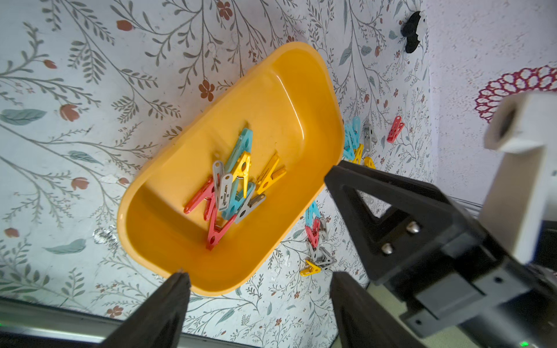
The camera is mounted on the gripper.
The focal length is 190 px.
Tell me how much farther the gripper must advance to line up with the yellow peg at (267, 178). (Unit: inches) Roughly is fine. 7 in
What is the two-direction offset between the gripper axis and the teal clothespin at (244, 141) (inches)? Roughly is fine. left 1 in / up 1 in
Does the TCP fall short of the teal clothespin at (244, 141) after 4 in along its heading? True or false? true
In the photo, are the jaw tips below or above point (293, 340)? above
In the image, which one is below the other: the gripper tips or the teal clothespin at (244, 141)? the gripper tips
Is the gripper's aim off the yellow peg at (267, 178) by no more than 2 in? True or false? true
